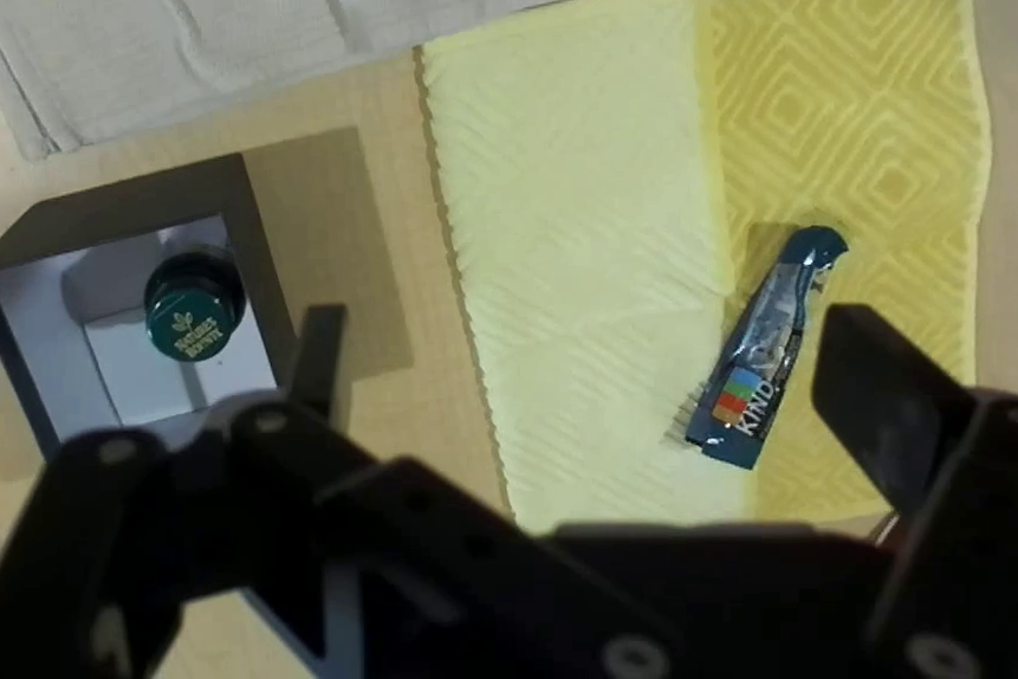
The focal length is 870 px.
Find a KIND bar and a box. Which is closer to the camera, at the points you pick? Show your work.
KIND bar: pixel (759, 361), depth ≈ 54.9 cm
Box: pixel (136, 199), depth ≈ 44.9 cm
Compare the depths: 44.9 < 54.9
Answer: box
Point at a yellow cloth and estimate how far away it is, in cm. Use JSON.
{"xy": [585, 241], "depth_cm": 53.0}
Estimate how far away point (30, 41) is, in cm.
45.3
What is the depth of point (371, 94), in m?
0.49
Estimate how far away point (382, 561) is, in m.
0.09
